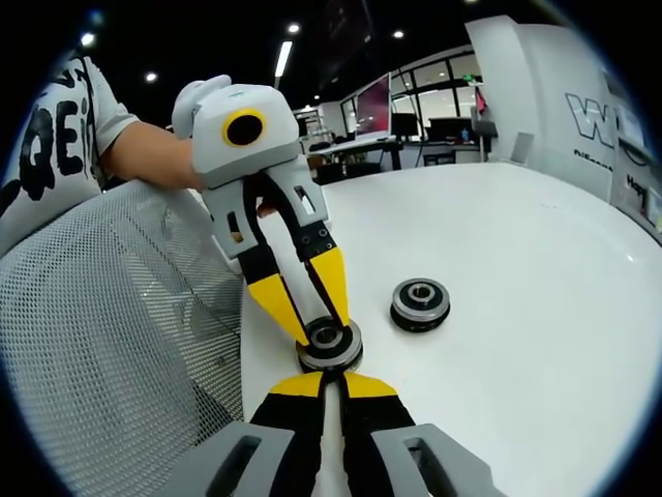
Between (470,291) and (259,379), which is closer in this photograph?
(259,379)

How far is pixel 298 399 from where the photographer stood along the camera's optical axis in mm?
75

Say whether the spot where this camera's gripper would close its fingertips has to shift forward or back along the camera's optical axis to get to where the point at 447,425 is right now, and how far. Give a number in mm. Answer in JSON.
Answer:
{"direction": "back", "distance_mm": 45}

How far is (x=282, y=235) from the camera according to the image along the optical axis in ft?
1.095

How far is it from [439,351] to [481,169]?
2.563 feet

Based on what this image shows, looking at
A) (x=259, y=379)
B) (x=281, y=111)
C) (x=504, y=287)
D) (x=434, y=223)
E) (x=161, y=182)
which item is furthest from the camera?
(x=434, y=223)

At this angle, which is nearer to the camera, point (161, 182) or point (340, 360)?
point (340, 360)

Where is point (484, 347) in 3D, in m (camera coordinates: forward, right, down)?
(0.113, 0.101, 0.055)

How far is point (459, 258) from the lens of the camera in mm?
202

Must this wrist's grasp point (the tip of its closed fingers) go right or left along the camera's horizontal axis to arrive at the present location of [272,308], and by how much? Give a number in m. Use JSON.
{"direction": "left", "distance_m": 0.040}

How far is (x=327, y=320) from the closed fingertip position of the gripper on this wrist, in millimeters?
31

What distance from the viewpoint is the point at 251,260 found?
0.129 meters

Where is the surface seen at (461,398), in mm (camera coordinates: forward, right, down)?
(91, 73, 76)

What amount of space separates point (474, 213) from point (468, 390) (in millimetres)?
292

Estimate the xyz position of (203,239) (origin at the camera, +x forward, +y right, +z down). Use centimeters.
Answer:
(24.8, -16.9, -3.2)

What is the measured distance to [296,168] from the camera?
0.143m

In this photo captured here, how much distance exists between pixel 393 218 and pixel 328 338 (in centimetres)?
23.5

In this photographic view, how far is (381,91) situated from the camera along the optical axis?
1.849ft

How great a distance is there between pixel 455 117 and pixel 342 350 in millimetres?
3315

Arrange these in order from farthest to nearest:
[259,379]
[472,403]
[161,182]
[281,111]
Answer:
[161,182] → [259,379] → [281,111] → [472,403]

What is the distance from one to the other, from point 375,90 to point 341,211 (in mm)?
597

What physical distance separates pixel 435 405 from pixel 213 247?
28.7 centimetres

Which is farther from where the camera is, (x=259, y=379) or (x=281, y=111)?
(x=259, y=379)

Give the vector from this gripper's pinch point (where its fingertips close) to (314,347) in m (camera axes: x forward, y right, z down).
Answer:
(0.000, -0.015, -0.012)

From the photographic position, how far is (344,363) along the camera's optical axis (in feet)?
0.386

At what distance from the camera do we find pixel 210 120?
9.1cm

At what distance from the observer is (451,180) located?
18.81 inches
